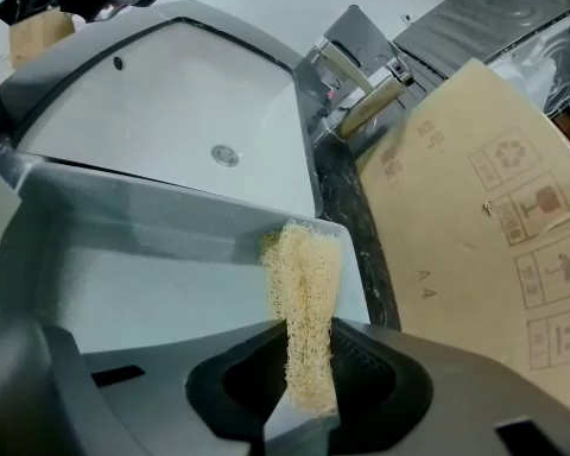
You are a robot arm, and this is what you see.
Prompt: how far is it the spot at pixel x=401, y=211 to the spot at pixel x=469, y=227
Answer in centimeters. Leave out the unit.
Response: 9.5

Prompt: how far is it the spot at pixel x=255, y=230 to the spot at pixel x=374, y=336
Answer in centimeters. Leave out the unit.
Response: 9.5

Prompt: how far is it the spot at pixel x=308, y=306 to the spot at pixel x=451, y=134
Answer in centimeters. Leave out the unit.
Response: 26.2

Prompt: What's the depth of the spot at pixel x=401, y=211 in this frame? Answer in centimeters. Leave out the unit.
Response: 21.7

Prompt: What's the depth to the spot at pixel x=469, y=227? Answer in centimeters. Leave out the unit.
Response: 13.0

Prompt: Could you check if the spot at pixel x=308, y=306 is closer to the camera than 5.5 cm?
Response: no

